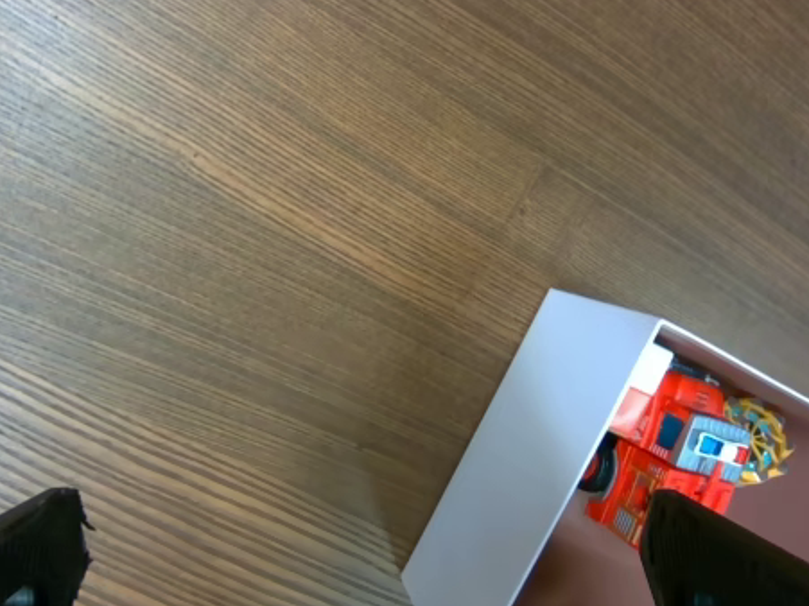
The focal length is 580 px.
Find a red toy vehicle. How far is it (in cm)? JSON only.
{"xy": [675, 447], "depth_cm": 29.2}
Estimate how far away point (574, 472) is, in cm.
25.4
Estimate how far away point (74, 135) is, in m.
0.263
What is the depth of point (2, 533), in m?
0.076
